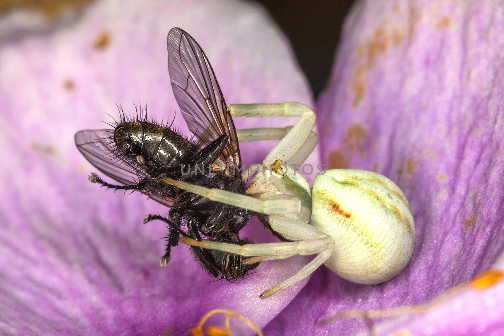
Give your best guess for how wide the white crab spider is. Tell me briefly.
Roughly 7 mm.
the black fly, width
Tell me briefly.
Around 8 mm across.
Give me a length estimate for the white crab spider. Tell me briefly.
13 mm or so.
Whats the length of the black fly
Answer in a sentence.
I'd put the black fly at 13 mm.
